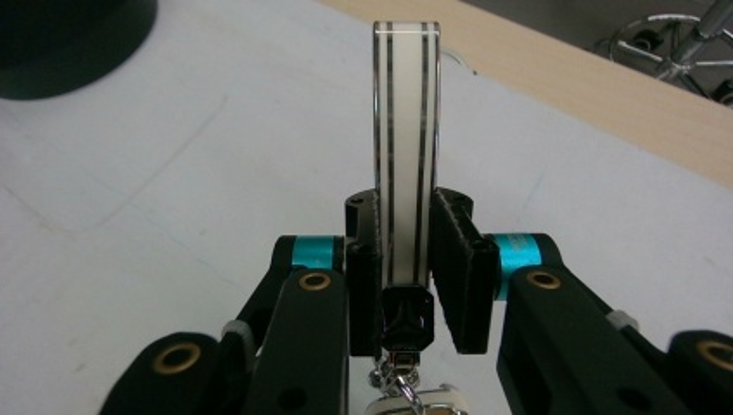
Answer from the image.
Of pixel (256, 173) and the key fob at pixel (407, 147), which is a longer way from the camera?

pixel (256, 173)

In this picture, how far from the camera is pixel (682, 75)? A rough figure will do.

88 cm

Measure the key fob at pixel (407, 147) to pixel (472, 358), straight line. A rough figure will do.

13 cm

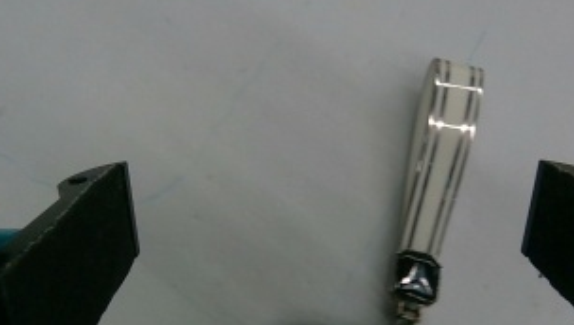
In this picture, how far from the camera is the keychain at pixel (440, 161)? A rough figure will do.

15 cm

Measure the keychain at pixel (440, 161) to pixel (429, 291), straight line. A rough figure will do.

5 cm

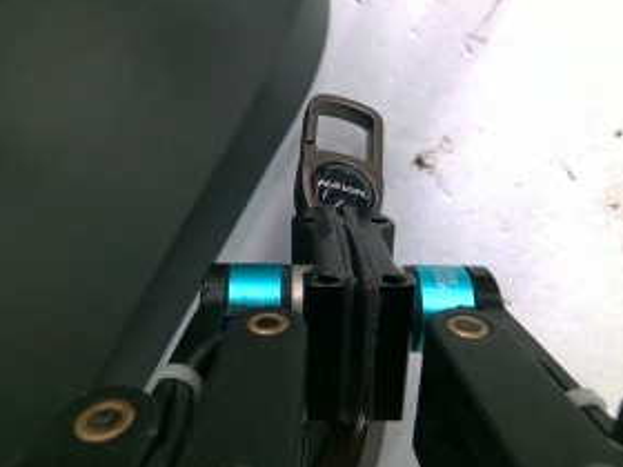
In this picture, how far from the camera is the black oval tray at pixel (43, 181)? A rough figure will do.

16 cm

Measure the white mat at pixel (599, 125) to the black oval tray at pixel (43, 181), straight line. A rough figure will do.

17 cm

